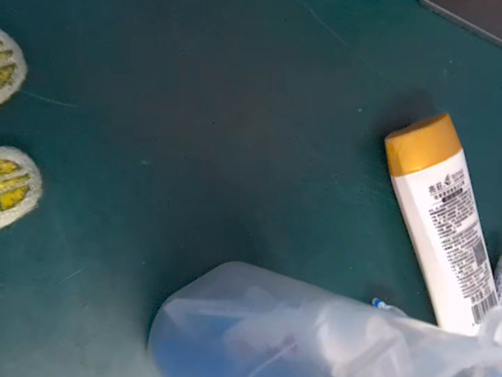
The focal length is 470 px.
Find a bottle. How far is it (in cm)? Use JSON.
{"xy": [429, 173], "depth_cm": 22.8}
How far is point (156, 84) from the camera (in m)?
0.20
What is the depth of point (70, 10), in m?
0.19
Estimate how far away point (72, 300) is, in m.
0.19
